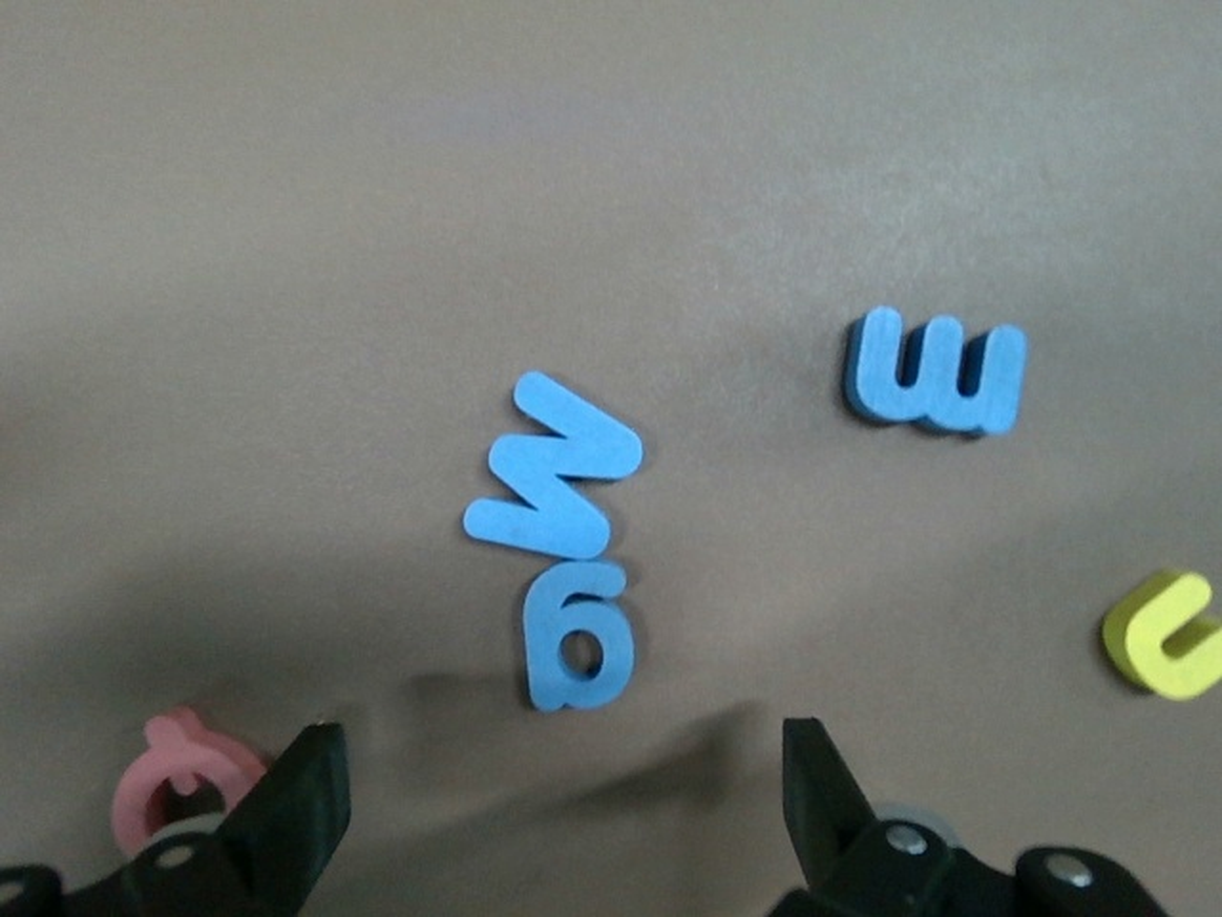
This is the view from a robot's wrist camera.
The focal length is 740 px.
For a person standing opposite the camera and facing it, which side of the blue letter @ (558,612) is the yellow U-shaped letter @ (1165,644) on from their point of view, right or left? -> left
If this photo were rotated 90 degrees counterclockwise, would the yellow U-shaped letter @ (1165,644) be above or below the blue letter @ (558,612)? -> above
